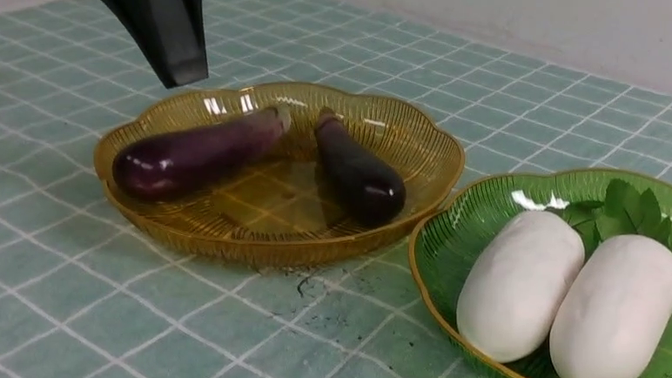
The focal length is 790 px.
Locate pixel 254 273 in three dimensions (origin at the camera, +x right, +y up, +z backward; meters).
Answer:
(-0.053, -0.056, -0.521)

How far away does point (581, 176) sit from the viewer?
54.5 cm

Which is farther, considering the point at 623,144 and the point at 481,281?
the point at 623,144

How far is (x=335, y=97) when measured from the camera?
702mm

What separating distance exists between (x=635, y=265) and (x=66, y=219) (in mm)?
394

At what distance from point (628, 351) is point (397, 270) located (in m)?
0.170

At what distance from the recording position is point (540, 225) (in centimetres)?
46.5

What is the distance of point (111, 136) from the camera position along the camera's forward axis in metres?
0.609

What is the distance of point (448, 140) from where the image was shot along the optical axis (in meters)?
0.618

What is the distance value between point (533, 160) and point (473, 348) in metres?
0.327

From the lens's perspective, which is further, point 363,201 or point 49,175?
point 49,175

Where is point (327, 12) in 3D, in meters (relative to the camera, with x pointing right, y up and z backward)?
(-0.009, 0.229, -1.058)

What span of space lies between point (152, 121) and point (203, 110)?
4.4 centimetres

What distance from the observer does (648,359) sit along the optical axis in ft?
1.325

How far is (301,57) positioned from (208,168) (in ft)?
1.158

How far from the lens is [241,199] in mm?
611

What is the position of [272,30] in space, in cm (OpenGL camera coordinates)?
(-7.5, 19.2, -99.2)

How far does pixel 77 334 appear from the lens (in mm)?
471

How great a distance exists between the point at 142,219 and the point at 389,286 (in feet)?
0.545

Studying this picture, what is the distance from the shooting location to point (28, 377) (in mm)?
438

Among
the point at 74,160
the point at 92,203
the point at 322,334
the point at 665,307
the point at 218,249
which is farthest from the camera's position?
the point at 74,160

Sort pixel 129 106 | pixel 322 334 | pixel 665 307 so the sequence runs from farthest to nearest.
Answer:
pixel 129 106, pixel 322 334, pixel 665 307

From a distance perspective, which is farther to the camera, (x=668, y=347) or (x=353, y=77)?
(x=353, y=77)
